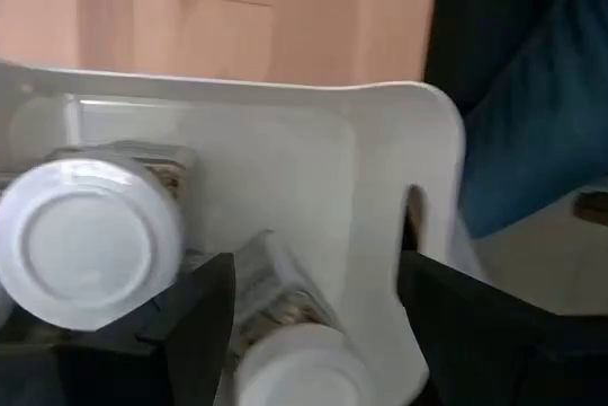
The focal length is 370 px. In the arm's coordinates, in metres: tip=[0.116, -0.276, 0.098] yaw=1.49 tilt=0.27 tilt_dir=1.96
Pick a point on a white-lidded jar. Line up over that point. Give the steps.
White-lidded jar: at (293, 355)
Spot straight below the gripper: (254, 201)
Error right in the image ≈ -0.010 m (measured in the arm's xy plane; from this camera angle, the point appears right of the landing spot)
Error up in the image ≈ -0.017 m
Image right, in the arm's axes = (cos(yaw), sin(yaw)) = (cos(1.49), sin(1.49)) = (0.081, 0.997)
Image up, in the arm's axes = (-sin(yaw), cos(yaw)) = (-0.997, 0.081)
Move = error right · image right + error up · image up = -0.010 · (0.081, 0.997) + (-0.017) · (-0.997, 0.081) = (0.016, -0.011) m
Target = tip + move = (0.116, -0.276) + (0.016, -0.011) = (0.132, -0.287) m
Length of the move = √(0.016² + (-0.011)²) = 0.019 m
Lined up already (within 0.02 m)? 0.019 < 0.02, so yes
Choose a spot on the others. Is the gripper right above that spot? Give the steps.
Others: at (85, 244)
Spot straight below the gripper: (254, 201)
Error right in the image ≈ -0.059 m
Error up in the image ≈ 0.014 m (measured in the arm's xy plane; from this camera angle, the point appears below the landing spot)
Image right, in the arm's axes = (cos(yaw), sin(yaw)) = (cos(1.49), sin(1.49)) = (0.081, 0.997)
Image up, in the arm's axes = (-sin(yaw), cos(yaw)) = (-0.997, 0.081)
Move = error right · image right + error up · image up = -0.059 · (0.081, 0.997) + 0.014 · (-0.997, 0.081) = (-0.019, -0.058) m
Target = tip + move = (0.116, -0.276) + (-0.019, -0.058) = (0.097, -0.334) m
Length of the move = √((-0.019)² + (-0.058)²) = 0.061 m
Lined up (within 0.02 m)? 0.061 ≥ 0.02, so no
